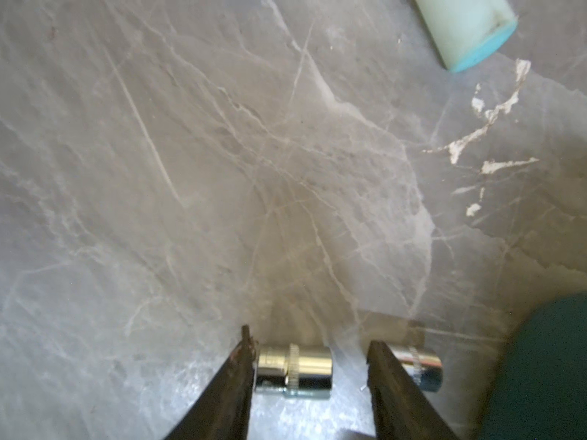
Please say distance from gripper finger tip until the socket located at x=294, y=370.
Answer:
0.3 inches
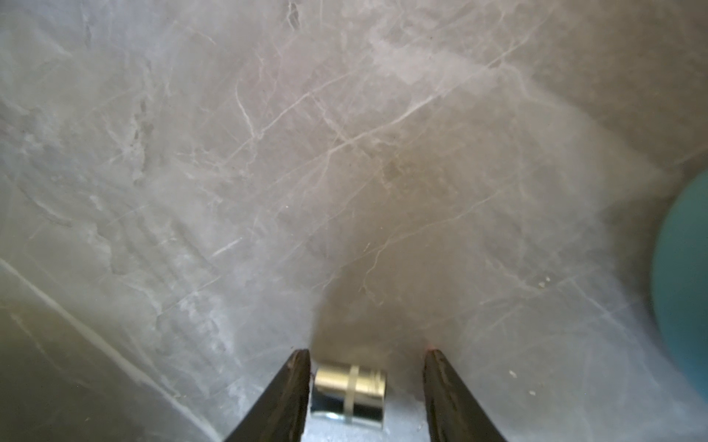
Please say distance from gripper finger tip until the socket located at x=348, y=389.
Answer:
0.4 inches
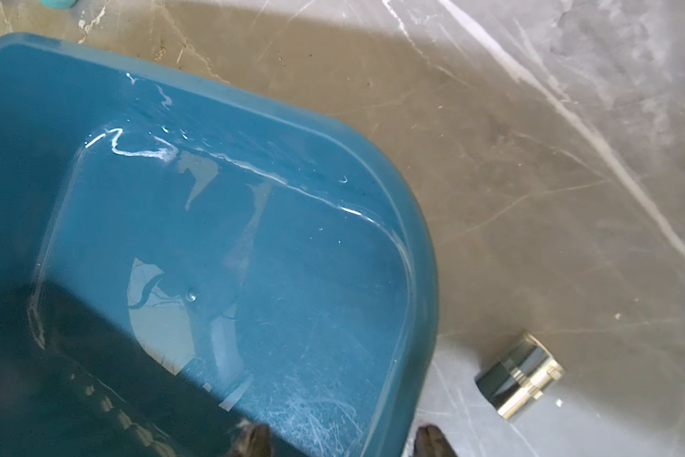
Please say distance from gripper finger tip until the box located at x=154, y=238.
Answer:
6.0 inches
